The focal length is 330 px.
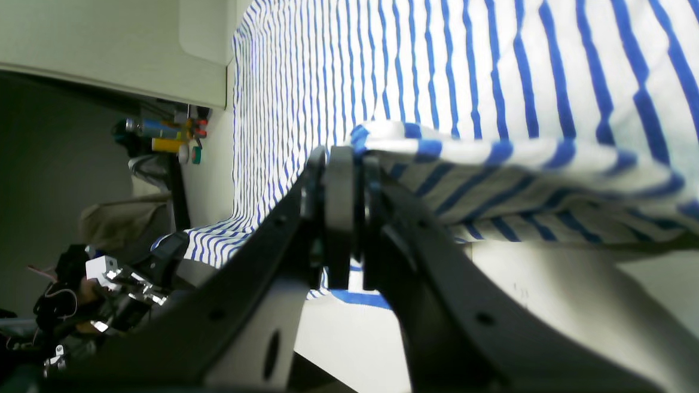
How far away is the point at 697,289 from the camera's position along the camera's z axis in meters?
0.153

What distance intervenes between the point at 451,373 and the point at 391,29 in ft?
1.066

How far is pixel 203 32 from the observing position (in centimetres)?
74.0

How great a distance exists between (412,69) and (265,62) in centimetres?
37.4

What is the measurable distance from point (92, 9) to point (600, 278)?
2.842 ft

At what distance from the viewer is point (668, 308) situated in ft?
0.527

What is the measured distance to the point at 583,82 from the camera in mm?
186

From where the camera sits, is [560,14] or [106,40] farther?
[106,40]

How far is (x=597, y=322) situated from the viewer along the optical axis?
0.594ft

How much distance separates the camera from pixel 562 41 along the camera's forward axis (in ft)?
0.645

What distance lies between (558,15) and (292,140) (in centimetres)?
35.7

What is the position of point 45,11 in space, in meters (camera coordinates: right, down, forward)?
(-0.544, -0.331, 0.578)

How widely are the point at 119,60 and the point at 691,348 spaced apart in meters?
0.859

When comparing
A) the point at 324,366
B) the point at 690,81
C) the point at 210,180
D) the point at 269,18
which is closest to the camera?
the point at 690,81

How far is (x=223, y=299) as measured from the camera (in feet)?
0.202

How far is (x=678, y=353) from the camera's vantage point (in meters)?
0.156

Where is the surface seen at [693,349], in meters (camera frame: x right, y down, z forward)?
(0.165, 0.073, 0.152)

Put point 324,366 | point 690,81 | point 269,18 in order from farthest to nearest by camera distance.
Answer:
1. point 269,18
2. point 324,366
3. point 690,81

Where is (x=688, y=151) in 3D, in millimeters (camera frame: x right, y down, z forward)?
(159, -21, 152)

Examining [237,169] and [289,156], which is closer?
[289,156]

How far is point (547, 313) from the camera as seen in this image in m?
0.199

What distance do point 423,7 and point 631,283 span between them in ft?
0.835

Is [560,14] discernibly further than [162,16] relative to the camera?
No
